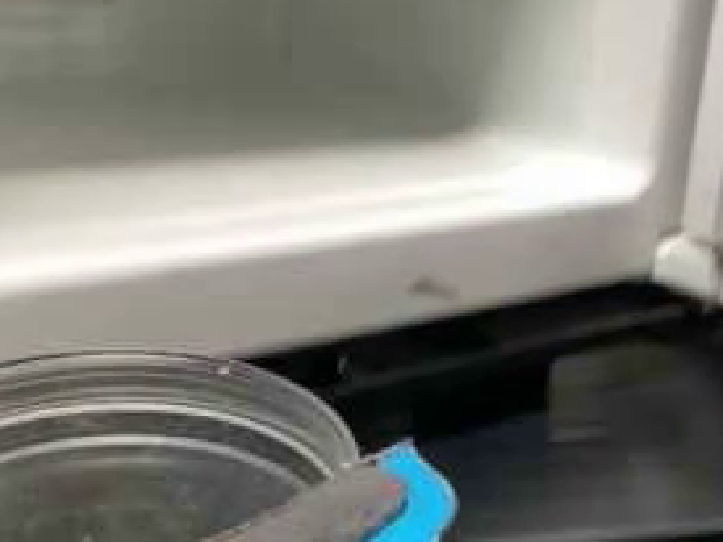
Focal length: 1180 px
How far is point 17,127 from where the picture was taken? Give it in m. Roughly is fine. It's 0.49 m away.
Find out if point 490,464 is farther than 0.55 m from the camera no
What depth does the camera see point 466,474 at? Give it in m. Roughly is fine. Around 0.37 m.
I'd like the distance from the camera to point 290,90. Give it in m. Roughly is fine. The depth is 0.61 m.
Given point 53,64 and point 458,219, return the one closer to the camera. Point 458,219 is closest.
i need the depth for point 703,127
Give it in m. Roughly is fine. That's 0.42 m.
